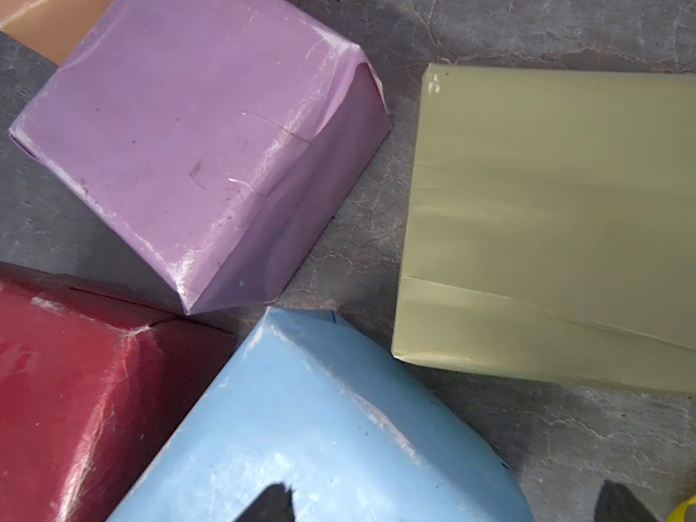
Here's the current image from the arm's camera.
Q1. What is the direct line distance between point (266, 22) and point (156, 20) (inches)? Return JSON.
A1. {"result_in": 2.4}

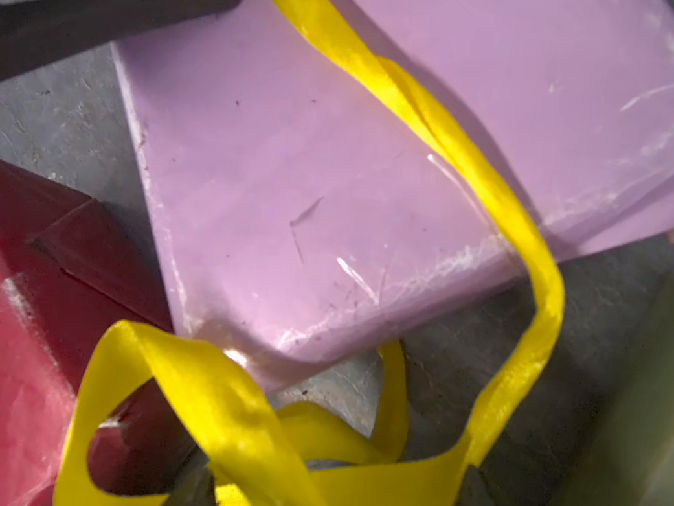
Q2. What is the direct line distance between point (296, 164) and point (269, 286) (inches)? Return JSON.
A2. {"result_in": 1.1}

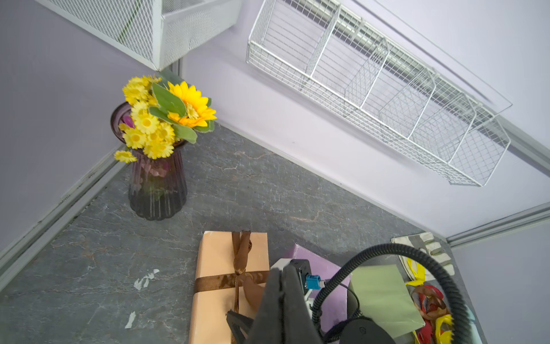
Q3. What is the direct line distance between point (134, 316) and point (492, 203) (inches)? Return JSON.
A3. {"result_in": 40.6}

